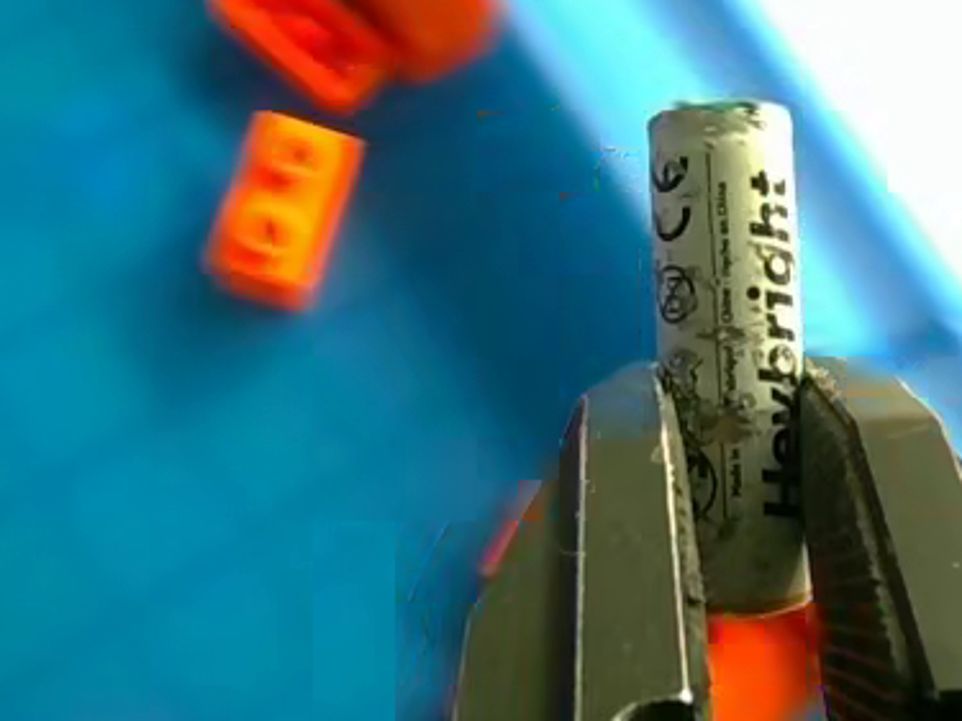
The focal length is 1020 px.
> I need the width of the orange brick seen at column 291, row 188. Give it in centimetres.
about 2.1 cm
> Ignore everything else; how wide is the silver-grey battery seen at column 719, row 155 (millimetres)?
about 13 mm
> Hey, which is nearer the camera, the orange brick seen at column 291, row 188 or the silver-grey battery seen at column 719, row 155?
the silver-grey battery
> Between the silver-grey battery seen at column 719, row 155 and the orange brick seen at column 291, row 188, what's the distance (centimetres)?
about 11.2 cm
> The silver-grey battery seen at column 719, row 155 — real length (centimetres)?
about 4.8 cm
